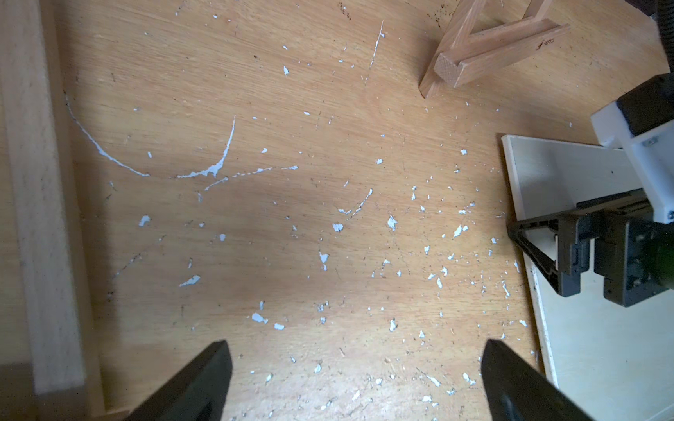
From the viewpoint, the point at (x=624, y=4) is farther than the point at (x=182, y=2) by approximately eleven inches.
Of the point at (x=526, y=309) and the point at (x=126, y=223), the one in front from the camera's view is the point at (x=126, y=223).
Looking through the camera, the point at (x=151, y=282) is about seven inches away.
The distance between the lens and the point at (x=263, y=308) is seven inches.
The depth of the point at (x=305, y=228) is eight inches.
